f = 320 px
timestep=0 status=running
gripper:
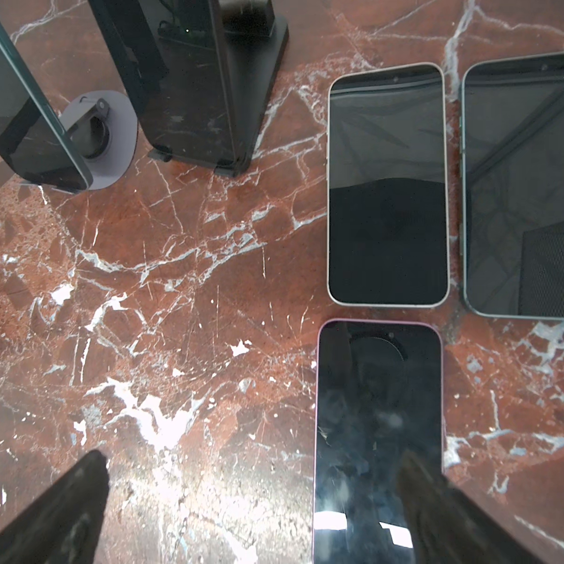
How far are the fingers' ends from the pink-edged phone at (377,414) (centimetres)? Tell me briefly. The fingertips are 12.7 cm from the pink-edged phone at (377,414).
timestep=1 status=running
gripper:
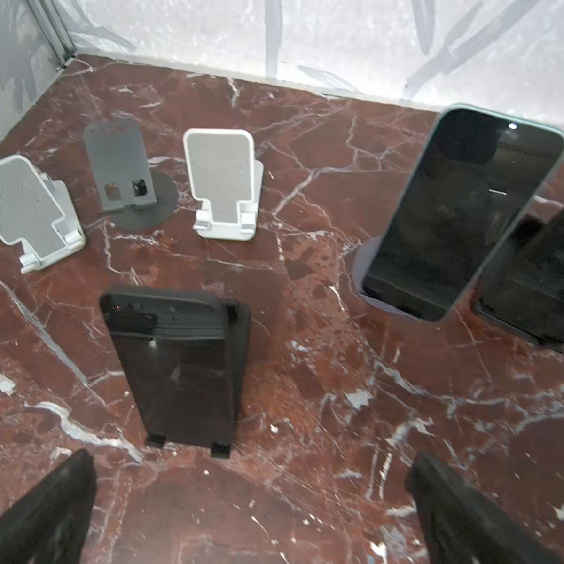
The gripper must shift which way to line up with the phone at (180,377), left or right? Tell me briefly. It's left for the phone at (180,377).
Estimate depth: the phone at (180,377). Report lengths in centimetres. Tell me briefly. It's roughly 20.1 cm from the lens.
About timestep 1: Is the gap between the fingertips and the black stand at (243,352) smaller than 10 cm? No.
